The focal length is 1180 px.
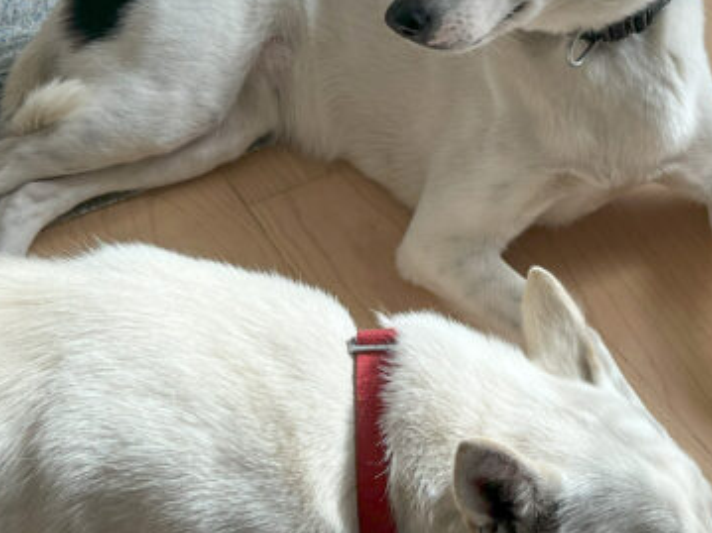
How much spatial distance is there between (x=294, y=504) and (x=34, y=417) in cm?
26

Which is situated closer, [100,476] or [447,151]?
[100,476]

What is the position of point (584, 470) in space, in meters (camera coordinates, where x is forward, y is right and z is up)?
(1.13, 0.22, -0.19)

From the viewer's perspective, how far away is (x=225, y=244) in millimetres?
1774

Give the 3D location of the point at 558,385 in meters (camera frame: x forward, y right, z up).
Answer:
(1.23, 0.21, -0.12)

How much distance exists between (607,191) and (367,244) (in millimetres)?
371

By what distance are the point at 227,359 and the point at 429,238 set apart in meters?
0.46

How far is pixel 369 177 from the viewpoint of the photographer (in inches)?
72.6

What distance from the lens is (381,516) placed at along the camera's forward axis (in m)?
1.21

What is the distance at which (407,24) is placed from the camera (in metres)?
1.36

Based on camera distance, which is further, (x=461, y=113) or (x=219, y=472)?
(x=461, y=113)

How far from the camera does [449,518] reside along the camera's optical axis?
1.20 meters

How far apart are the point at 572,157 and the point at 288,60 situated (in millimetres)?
528

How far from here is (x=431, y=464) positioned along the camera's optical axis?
1190 mm

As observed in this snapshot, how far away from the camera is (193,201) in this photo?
1845 millimetres

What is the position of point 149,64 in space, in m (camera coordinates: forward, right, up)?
(1.73, -0.30, 0.29)

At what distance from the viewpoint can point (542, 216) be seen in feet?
5.50

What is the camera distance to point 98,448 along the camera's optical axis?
1168 mm

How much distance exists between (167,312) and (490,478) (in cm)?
39

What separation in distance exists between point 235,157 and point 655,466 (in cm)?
95

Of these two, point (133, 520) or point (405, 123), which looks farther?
point (405, 123)
